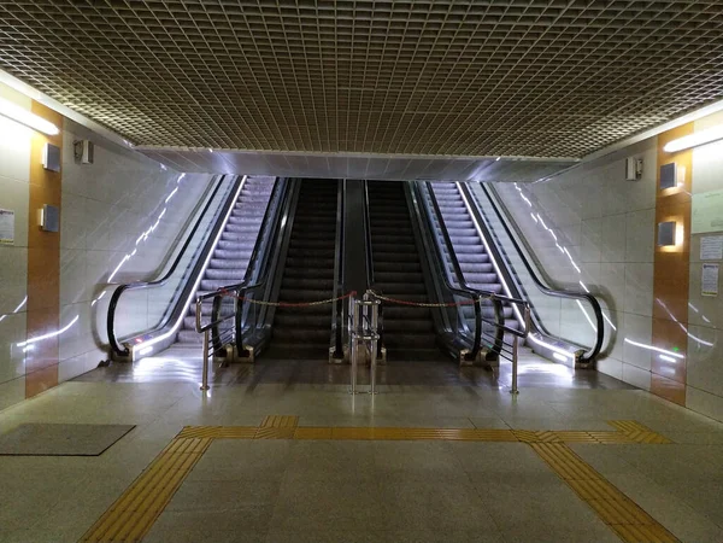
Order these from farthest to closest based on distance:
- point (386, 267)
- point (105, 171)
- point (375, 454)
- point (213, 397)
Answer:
point (386, 267)
point (105, 171)
point (213, 397)
point (375, 454)

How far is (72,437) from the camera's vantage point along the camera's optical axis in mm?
3594

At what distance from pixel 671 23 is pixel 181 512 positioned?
13.1ft

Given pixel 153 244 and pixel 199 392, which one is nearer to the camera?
pixel 199 392

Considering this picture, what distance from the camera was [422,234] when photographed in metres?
9.68

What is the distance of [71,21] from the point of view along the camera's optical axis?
2875 mm

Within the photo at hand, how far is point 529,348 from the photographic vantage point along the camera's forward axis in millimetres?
7559

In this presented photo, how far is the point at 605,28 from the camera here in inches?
112

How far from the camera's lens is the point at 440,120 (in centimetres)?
476

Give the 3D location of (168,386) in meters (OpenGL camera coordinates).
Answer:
(-2.10, -1.25, -5.06)

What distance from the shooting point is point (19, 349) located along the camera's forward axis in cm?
440

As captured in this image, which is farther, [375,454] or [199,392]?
[199,392]

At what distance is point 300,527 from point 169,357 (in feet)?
15.5

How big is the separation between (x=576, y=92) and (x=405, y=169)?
3.36 meters

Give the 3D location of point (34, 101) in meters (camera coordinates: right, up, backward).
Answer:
(-3.16, 1.63, -4.50)

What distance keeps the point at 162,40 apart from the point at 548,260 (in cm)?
644

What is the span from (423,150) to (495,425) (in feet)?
11.6

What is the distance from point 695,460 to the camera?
3402 millimetres

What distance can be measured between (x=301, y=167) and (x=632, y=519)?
578 centimetres

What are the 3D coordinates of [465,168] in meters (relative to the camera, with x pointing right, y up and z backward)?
(1.55, 1.53, -6.95)

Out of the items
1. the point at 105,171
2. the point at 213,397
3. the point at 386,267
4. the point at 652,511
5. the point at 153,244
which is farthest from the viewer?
the point at 386,267

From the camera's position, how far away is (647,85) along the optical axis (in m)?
3.69

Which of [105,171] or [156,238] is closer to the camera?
[105,171]
